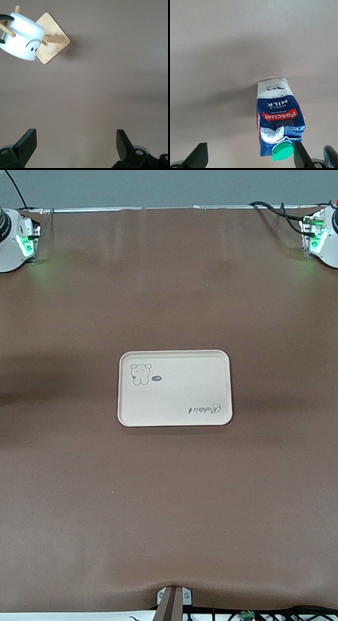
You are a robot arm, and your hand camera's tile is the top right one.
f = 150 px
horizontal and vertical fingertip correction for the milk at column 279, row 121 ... 4 cm right / 1 cm up
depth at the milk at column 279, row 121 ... 22 cm
